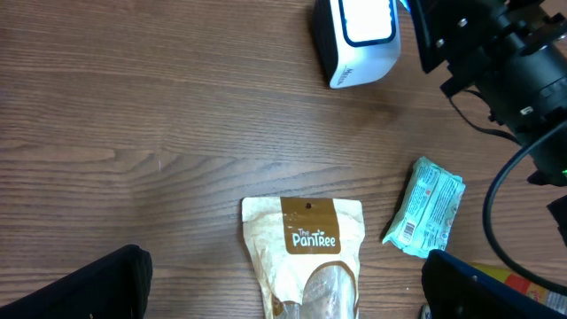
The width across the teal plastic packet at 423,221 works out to 3in.
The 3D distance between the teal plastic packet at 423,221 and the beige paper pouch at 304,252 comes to 7in.
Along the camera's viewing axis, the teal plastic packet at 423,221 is 14in out.
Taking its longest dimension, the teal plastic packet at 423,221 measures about 5in.
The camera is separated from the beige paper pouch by 12in.
